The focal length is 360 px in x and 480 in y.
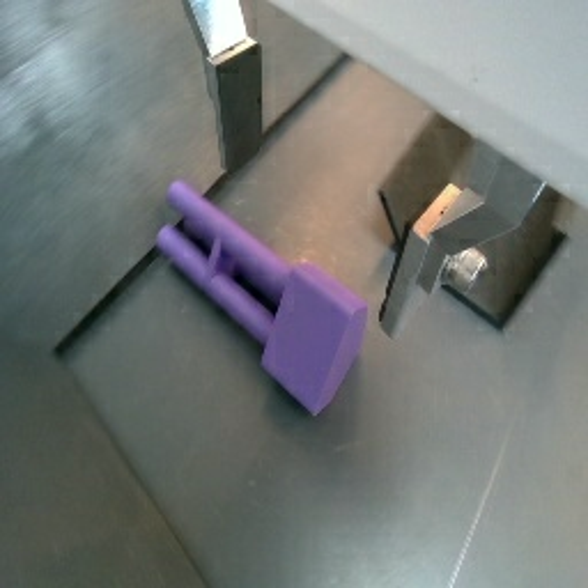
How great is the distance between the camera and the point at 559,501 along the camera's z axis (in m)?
0.198

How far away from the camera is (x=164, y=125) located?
0.276m

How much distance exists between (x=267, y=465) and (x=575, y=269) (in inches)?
9.67

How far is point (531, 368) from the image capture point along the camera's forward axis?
0.231 meters

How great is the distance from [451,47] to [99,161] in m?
0.252

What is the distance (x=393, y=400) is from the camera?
22.5cm

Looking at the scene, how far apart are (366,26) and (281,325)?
0.480ft

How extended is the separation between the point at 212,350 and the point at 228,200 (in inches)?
4.14

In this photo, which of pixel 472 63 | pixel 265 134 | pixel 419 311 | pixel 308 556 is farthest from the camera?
pixel 265 134

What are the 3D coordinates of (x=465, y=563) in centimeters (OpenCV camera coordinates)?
(9.4, 10.6, 18.7)

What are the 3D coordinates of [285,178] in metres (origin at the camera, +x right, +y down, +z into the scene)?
(-0.001, -0.077, 0.311)

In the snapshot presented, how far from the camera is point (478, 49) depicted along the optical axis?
0.061 metres

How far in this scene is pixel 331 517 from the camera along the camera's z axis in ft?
0.651

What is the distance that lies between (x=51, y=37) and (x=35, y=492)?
0.215 meters

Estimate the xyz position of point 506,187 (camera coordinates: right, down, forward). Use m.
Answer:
(0.052, -0.020, 0.085)

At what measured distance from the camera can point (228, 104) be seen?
0.137 m

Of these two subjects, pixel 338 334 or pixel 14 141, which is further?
pixel 14 141

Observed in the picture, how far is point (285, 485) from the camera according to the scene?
0.207 meters

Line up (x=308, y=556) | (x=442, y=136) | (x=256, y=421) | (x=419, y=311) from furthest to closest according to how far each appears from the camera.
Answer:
(x=442, y=136) > (x=419, y=311) > (x=256, y=421) > (x=308, y=556)

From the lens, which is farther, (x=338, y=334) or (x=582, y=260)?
(x=582, y=260)

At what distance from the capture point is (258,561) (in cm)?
19.1

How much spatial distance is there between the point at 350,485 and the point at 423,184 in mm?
175
